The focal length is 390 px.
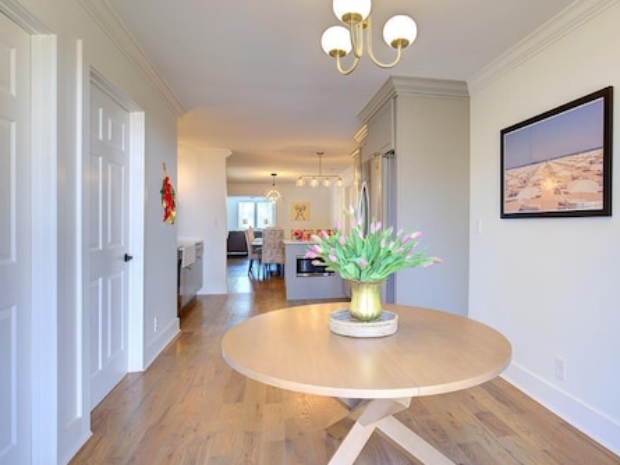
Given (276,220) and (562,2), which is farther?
(276,220)

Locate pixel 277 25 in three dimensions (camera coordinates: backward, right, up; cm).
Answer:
(-235, -18, 122)

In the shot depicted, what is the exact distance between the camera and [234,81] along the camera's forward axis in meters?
3.33

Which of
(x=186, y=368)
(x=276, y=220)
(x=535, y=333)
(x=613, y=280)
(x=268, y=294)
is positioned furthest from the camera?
(x=276, y=220)

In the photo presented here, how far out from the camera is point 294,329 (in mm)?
1555

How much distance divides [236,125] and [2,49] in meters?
3.29

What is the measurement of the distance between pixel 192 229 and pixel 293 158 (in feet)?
7.46

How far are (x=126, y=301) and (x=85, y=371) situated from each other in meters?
0.90

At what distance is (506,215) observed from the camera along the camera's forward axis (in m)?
2.63

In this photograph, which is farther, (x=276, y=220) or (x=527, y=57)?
(x=276, y=220)

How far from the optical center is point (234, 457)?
193 centimetres

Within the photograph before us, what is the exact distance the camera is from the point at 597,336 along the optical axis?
191 cm

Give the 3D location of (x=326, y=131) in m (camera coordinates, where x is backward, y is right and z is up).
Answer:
(-5.08, 0.24, 1.30)

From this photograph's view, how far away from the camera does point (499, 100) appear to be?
2761 mm

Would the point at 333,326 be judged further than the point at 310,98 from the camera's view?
No

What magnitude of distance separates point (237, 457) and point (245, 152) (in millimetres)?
5467

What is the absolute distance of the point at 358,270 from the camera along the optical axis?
1.41 meters

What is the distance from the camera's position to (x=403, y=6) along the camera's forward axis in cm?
209

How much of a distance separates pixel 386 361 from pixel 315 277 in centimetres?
476

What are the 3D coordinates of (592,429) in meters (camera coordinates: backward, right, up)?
(-1.91, 1.47, -1.02)

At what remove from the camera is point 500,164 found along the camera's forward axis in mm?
2691

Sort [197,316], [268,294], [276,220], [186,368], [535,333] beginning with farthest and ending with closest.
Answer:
[276,220]
[268,294]
[197,316]
[186,368]
[535,333]

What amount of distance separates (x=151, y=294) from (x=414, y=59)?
271 cm
